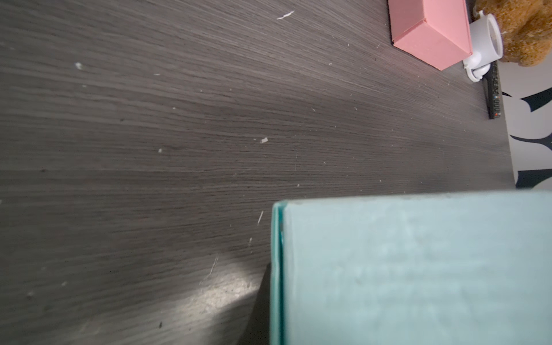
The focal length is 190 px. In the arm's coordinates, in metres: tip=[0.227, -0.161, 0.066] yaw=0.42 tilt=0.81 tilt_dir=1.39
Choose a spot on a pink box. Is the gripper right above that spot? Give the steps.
Pink box: pixel (430, 24)
Going straight down, the gripper lands at: (244, 251)
Offset right in the picture ≈ 0.214 m
Offset up in the picture ≈ 0.236 m
Picture right, in the arm's axes = (cos(yaw), sin(yaw)) = (cos(0.42), sin(0.42)) = (0.913, 0.408)
Picture up, in the arm's axes = (-sin(yaw), cos(yaw)) = (-0.408, 0.913)
Move = offset right × picture right + offset up × picture up = 0.214 × (0.913, 0.408) + 0.236 × (-0.408, 0.913) = (0.099, 0.303) m
Target = tip + move = (0.227, -0.161) + (0.099, 0.303) = (0.326, 0.142) m
Distance to move = √(0.099² + 0.303²) = 0.319 m
Lined up (within 0.02 m)? 0.319 ≥ 0.02, so no
